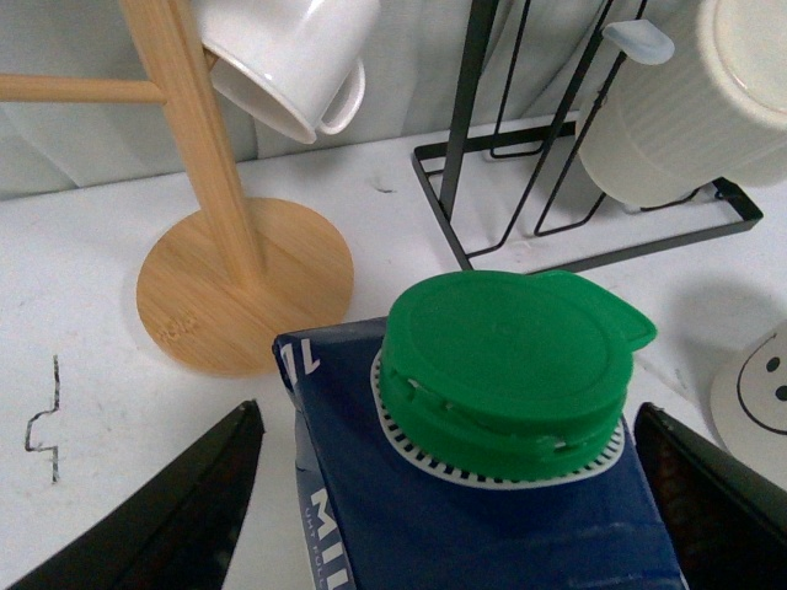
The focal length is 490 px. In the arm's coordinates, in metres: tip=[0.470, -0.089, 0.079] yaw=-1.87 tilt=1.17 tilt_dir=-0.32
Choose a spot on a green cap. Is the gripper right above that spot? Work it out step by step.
Green cap: pixel (510, 369)
Spot straight below the gripper: (436, 405)
Gap right in the picture ≈ 0.003 m
Gap up in the picture ≈ -0.015 m, ignoring height (the point only appears above the landing spot because of the viewpoint)
Picture right, in the arm's axes = (cos(yaw), sin(yaw)) = (cos(-1.87), sin(-1.87)) = (-0.295, -0.956)
Picture up, in the arm's axes = (-sin(yaw), cos(yaw)) = (0.956, -0.295)
Move = gap right · picture right + gap up · picture up = 0.003 · (-0.295, -0.956) + (-0.015) · (0.956, -0.295) = (-0.015, 0.002) m
New position = tip + move = (0.470, -0.089) + (-0.015, 0.002) = (0.455, -0.087) m
Distance to move = √((-0.015)² + 0.002²) = 0.015 m
Lined up (within 0.02 m)? 0.015 < 0.02, so yes
